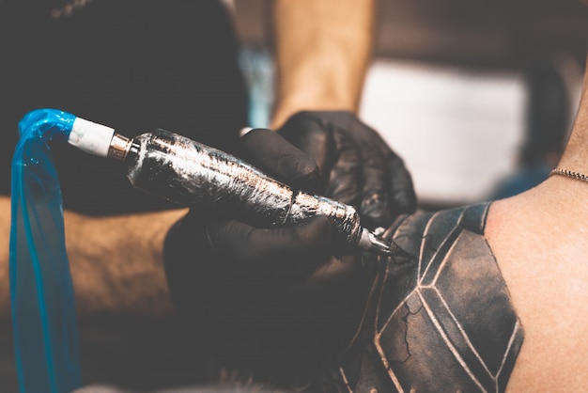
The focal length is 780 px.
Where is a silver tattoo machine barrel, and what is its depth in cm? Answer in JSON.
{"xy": [230, 186], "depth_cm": 34.4}
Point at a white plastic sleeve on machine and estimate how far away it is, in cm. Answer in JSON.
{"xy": [91, 136], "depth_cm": 33.8}
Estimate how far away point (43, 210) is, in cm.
37.8
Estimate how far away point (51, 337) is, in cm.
37.9
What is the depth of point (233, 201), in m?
0.35
